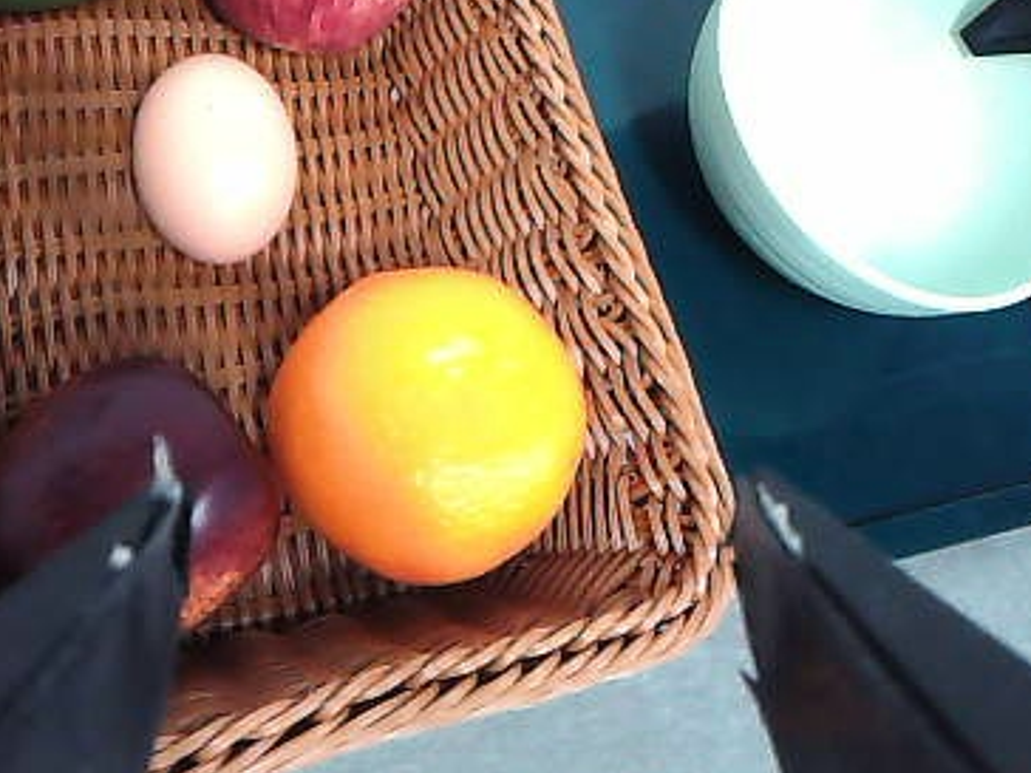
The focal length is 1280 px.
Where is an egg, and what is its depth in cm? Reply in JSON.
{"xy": [216, 157], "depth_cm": 33.6}
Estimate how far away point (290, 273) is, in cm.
37.2
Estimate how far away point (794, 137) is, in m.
0.456
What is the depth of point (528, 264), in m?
0.361
